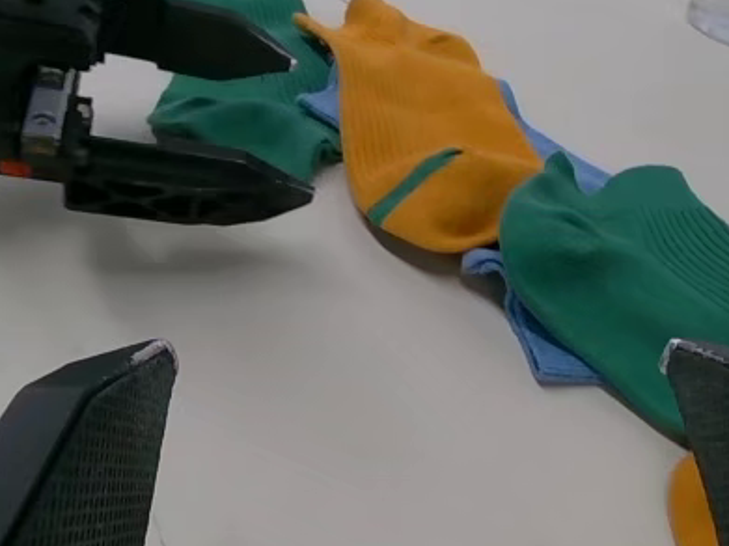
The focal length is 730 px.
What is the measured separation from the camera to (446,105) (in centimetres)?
32.8

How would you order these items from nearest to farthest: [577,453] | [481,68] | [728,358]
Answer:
[728,358] < [577,453] < [481,68]

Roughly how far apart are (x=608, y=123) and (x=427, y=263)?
150 mm

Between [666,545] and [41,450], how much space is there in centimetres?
17.2

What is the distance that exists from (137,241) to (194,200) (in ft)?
0.118

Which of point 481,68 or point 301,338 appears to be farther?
point 481,68

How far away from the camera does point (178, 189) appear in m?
0.219

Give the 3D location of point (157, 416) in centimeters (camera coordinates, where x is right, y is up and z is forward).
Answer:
(-2.7, -1.9, 9.5)

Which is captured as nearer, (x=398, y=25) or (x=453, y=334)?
(x=453, y=334)

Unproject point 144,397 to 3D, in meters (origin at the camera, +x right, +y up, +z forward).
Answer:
(-0.027, -0.015, 0.088)

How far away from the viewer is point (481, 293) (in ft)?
0.829

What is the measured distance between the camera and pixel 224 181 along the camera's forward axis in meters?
0.224

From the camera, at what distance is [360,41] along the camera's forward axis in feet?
1.194

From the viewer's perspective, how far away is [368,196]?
0.888 feet

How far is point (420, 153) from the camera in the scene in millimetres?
277

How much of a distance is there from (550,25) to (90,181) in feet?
1.050

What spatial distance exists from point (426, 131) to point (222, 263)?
112mm

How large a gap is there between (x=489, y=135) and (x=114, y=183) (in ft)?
0.532

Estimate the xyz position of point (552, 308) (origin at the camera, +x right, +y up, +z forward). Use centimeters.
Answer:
(5.9, -1.1, 22.8)

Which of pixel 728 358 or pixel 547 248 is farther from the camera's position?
pixel 547 248

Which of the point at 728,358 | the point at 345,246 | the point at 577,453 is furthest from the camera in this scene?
the point at 345,246

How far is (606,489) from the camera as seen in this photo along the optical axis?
19.8 cm

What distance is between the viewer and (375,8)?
0.384 m
